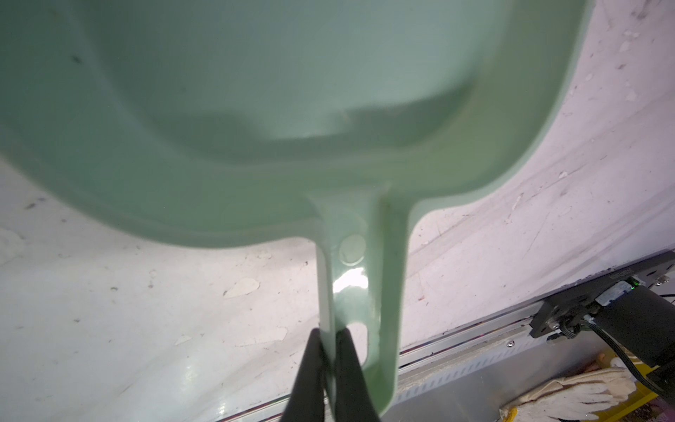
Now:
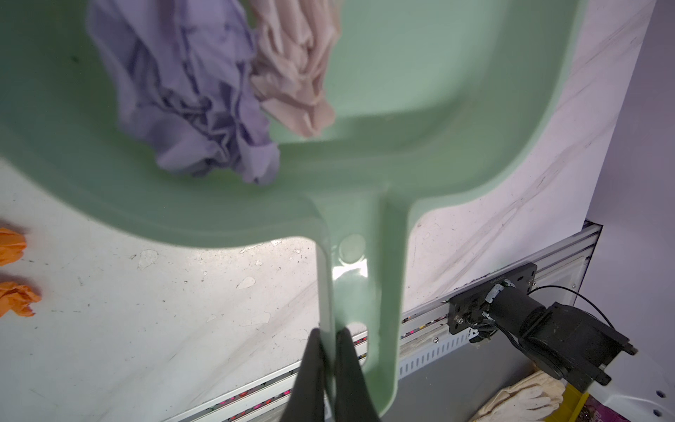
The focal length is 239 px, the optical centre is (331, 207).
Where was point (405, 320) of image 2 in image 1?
[477, 323]
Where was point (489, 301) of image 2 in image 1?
[603, 303]
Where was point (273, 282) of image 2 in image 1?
[293, 285]
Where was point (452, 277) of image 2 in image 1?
[567, 271]
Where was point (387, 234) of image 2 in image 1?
moved
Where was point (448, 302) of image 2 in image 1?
[543, 300]
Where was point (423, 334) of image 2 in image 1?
[495, 337]
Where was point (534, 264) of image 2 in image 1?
[673, 254]
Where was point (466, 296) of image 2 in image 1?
[573, 296]
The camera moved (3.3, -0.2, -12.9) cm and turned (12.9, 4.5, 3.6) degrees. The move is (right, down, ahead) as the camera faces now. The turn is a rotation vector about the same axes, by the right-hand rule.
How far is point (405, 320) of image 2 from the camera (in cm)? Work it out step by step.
In image 1: (477, 323)
Lens distortion: small, but non-square pixels can throw off triangulation
Depth ≈ 35.1 cm
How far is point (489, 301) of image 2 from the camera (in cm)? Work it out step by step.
In image 1: (603, 303)
Lens distortion: small
Corrected for the turn = (603, 303) rotated by (-12.9, -4.5, -3.6) degrees = (597, 342)
Disparity in x = 597 - 489 = 108 px
Pixels from centre = 597 - 331 = 266 px
Depth = (focal length × move right - pixels from centre × move ahead) / disparity = (239 × 3.3 - 266 × (-12.9)) / 108 = (788.7 - (-3431.4)) / 108 = 4220.1 / 108 = 39.1 cm
